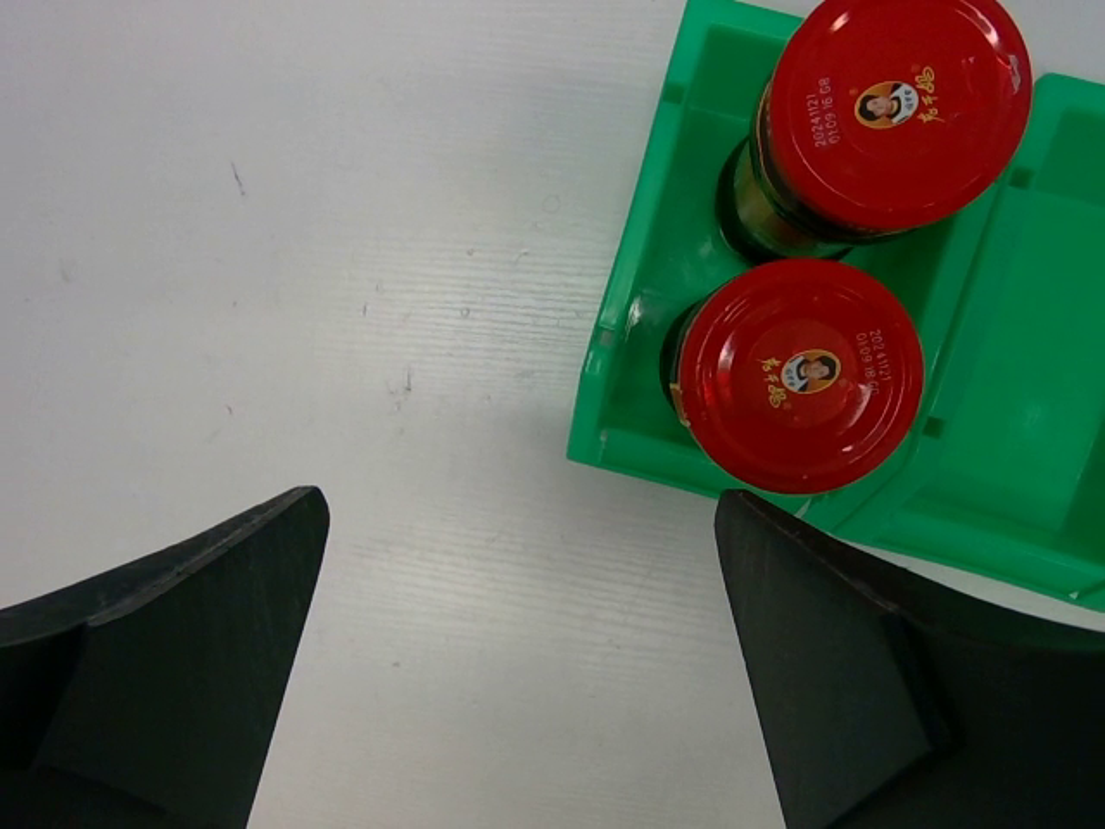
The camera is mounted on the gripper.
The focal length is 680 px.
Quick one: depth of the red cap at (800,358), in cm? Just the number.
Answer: 18.4
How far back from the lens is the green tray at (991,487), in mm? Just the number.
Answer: 309
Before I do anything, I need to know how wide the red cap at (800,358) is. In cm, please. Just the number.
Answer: 6.6
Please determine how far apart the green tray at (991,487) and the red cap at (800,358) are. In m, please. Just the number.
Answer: 0.191
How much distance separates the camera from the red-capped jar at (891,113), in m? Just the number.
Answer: 0.175
